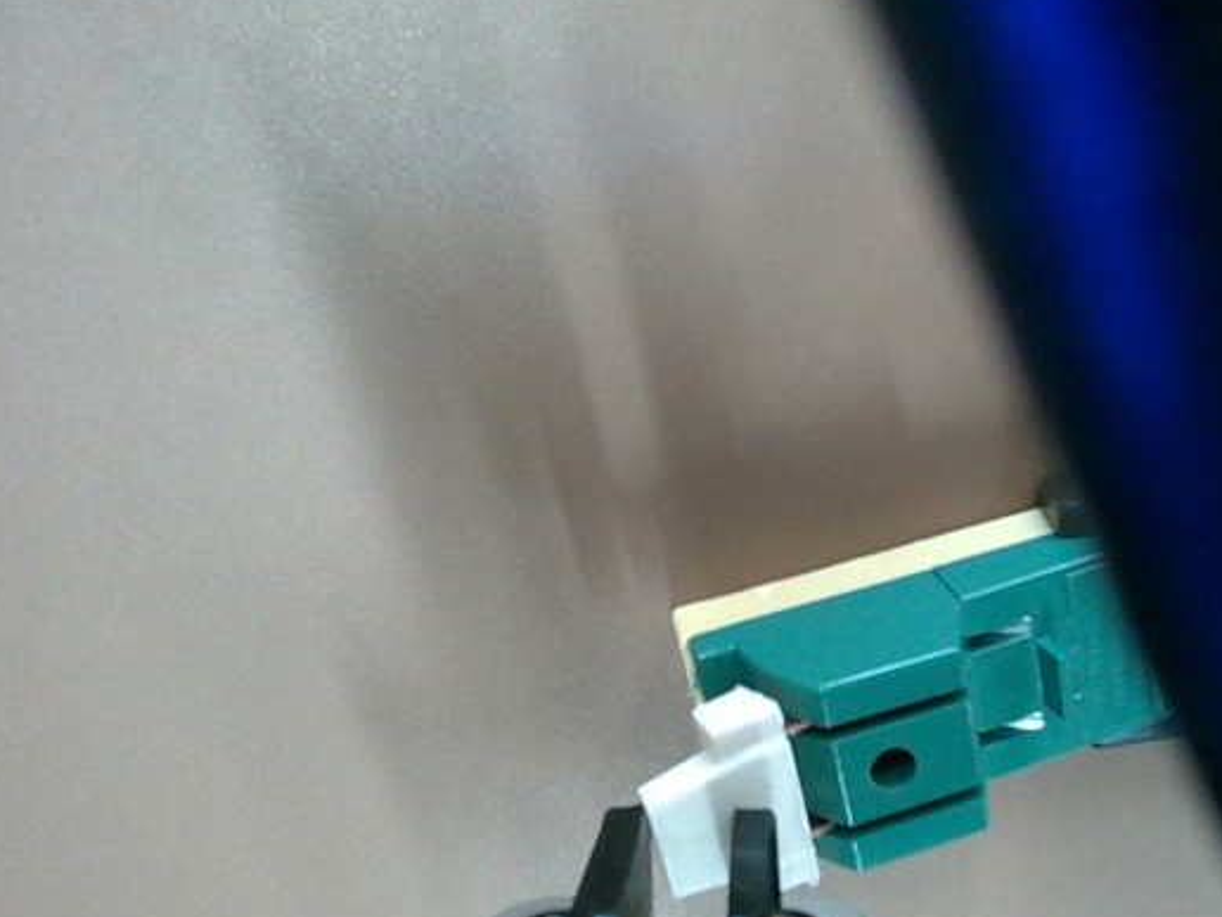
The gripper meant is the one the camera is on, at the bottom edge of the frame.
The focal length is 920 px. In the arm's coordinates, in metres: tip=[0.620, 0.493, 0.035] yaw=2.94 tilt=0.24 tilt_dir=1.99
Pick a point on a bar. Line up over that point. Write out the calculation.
Bar: at (735, 797)
Going straight down, the gripper lands at: (689, 872)
Offset right in the picture ≈ 0.008 m
Offset up in the picture ≈ 0.017 m
Picture right, in the arm's axes = (cos(yaw), sin(yaw)) = (cos(2.94), sin(2.94)) = (-0.980, 0.200)
Picture up, in the arm's axes = (-sin(yaw), cos(yaw)) = (-0.200, -0.980)
Move = offset right * picture right + offset up * picture up = 0.008 * (-0.980, 0.200) + 0.017 * (-0.200, -0.980) = (-0.011, -0.015) m
Goal = tip + move = (0.620, 0.493) + (-0.011, -0.015) = (0.609, 0.478) m
Length of the move = sqrt((-0.011)^2 + (-0.015)^2) = 0.019 m
Lined up before the move (within 0.02 m)? 0.019 < 0.02, so yes
